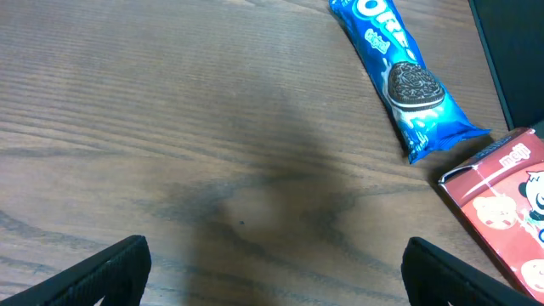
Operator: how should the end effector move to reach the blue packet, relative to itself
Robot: 0.116 m right; 0.005 m up; 0.116 m forward
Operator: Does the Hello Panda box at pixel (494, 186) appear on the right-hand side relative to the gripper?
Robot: yes
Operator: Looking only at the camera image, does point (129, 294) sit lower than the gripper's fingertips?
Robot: yes
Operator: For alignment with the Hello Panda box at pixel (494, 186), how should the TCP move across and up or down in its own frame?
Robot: 0.142 m right; 0.024 m down
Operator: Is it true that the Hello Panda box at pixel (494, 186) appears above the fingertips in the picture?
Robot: yes
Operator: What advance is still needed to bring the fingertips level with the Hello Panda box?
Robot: 0.078 m
